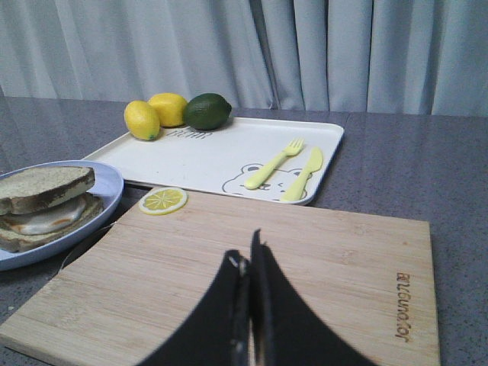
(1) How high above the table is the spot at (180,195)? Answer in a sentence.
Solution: Relative to the table, the height of the spot at (180,195) is 2.0 cm.
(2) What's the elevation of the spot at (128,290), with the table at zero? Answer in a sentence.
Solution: Relative to the table, the height of the spot at (128,290) is 1.6 cm.
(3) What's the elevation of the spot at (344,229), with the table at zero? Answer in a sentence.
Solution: Relative to the table, the height of the spot at (344,229) is 1.8 cm.
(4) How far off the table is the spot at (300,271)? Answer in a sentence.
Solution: The spot at (300,271) is 1.7 cm above the table.
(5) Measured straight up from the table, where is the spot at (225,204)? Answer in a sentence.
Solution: The spot at (225,204) is 1.7 cm above the table.
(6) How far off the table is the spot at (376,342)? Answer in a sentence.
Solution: The spot at (376,342) is 1.8 cm above the table.
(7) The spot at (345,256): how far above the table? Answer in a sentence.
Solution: Measured up from the table, the spot at (345,256) is at 1.7 cm.
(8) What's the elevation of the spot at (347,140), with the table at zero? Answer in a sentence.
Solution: Measured up from the table, the spot at (347,140) is at 0.0 cm.
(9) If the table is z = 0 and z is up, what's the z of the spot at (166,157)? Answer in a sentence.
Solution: The spot at (166,157) is 0.0 cm above the table.
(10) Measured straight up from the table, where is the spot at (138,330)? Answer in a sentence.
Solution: Measured up from the table, the spot at (138,330) is at 1.7 cm.
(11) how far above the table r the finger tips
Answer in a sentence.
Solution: To bring its tips level with the table, the hand must descend 17.2 cm.
